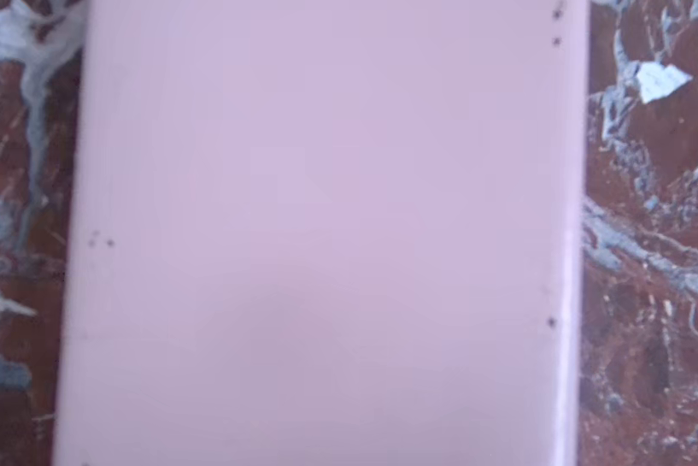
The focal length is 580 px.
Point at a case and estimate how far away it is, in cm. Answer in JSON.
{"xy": [319, 235], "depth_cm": 8.1}
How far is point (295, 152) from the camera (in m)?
0.08
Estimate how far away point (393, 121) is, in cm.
8.2
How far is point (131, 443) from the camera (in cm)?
7.9
